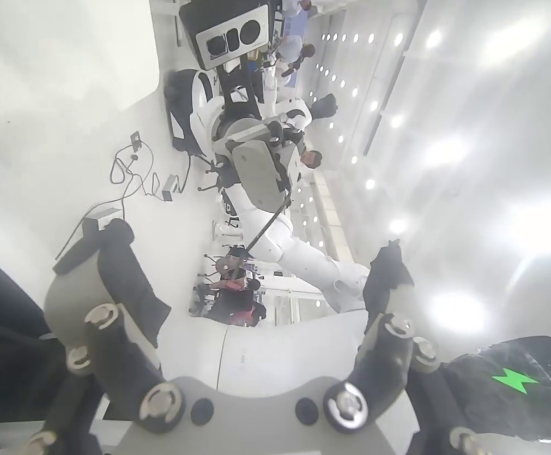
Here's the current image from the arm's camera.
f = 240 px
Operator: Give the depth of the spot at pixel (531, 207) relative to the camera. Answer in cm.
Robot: ~351.6 cm.
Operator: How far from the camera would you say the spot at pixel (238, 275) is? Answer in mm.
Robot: ~4053 mm.
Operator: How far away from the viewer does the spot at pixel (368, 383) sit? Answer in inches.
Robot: ~2.7 in.
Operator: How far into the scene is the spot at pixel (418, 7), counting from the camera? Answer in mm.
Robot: ~5298 mm.
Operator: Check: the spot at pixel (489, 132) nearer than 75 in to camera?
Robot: No.
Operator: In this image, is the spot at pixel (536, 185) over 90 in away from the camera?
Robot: Yes.
